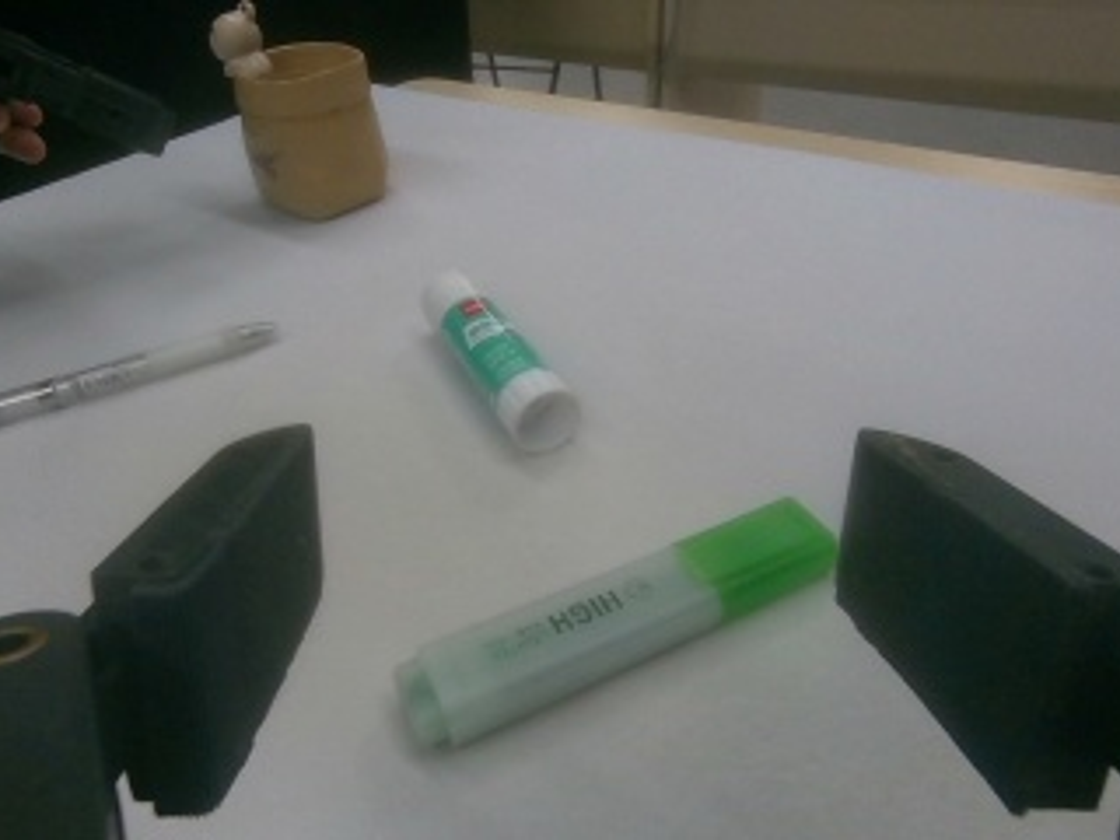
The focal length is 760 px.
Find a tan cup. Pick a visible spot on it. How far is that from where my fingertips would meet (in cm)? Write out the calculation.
Where the fingertips would meet: pixel (570, 464), depth: about 11.2 cm
Tan cup: pixel (313, 134), depth: about 40.3 cm
Ahead = object depth - fingertip depth = 40.3 - 11.2 = 29.1 cm
Right of the fingertips: about -11.3 cm
Down from the fingertips: about -15.8 cm
Straight-line distance = sqrt(ahead^2 + right^2 + down^2) = sqrt(29.1^2 + (-11.3)^2 + (-15.8)^2) = 35.0 cm
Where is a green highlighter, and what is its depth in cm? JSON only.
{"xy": [533, 656], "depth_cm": 18.1}
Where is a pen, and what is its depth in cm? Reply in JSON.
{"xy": [110, 376], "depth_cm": 31.2}
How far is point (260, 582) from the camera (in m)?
0.079
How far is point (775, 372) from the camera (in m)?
0.287
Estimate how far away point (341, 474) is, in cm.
26.2
